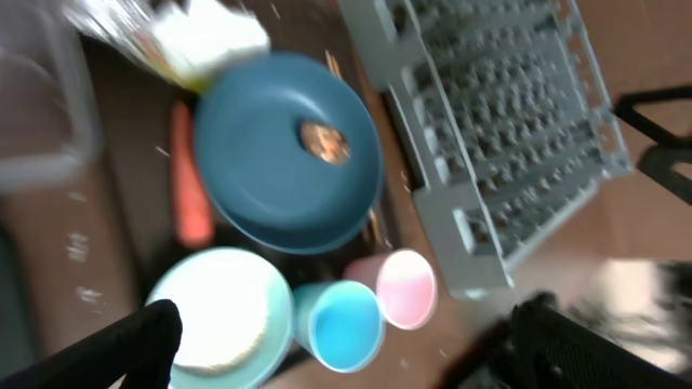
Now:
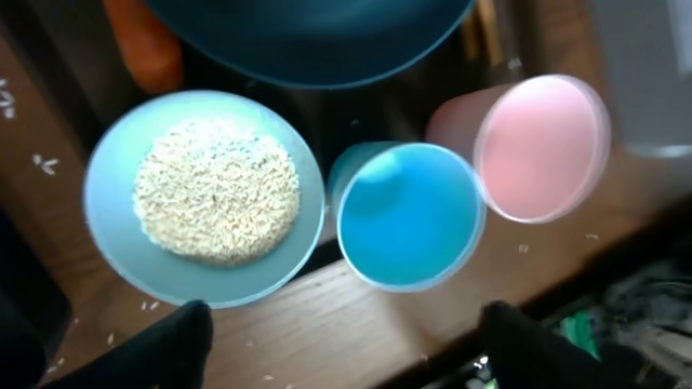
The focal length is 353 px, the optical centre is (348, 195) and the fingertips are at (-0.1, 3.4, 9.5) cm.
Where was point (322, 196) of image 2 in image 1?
[289, 318]
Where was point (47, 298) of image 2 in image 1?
out of view
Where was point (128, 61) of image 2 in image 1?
[184, 230]
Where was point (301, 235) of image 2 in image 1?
[269, 347]
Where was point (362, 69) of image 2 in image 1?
[306, 243]
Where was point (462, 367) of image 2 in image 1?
out of view
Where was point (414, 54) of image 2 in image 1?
[333, 239]
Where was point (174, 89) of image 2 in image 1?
[208, 246]
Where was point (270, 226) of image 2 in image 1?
[250, 344]
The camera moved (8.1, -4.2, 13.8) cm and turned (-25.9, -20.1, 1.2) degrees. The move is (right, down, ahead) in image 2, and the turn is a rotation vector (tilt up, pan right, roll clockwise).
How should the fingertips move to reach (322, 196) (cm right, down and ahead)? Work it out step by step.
Match in image 1: (289, 318)
Lens distortion: small
With the camera's turn undone = (289, 318) rotated by (25.9, 20.1, -1.2) degrees = (417, 152)
Disparity in x = 417 - 322 = 95 px
Pixels from centre = 417 - 348 = 69 px
Depth = (focal length × move right - pixels from centre × move ahead) / disparity = (353 × 8.1 - 69 × 13.8) / 95 = (2859.3 - 952.2) / 95 = 1907.1 / 95 = 20.1 cm
Right of the camera = (x - centre x) × depth / focal length = (322 - 348) × 20.1 / 353 = -1.5 cm
Down from the camera = (y - centre y) × depth / focal length = (196 - 195) × 20.1 / 353 = 0.1 cm
From the fingertips = (right, down, depth) - fingertips = (-1.5, 0.1, 20.1) - (-0.1, 3.4, 9.5) = (-1.4, -3.3, 10.6) cm
Between the fingers? no
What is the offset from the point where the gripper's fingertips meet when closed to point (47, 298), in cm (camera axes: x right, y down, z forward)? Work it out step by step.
Match in image 1: out of view, so can't triangulate
Estimated depth ≈ 21.0 cm
Right of the camera ≈ -18.2 cm
Down from the camera ≈ 6.3 cm
From the fingertips = (right, down, depth) - fingertips = (-18.2, 6.3, 21.0) - (-0.1, 3.4, 9.5) = (-18.1, 2.9, 11.5) cm
Between the fingers? no
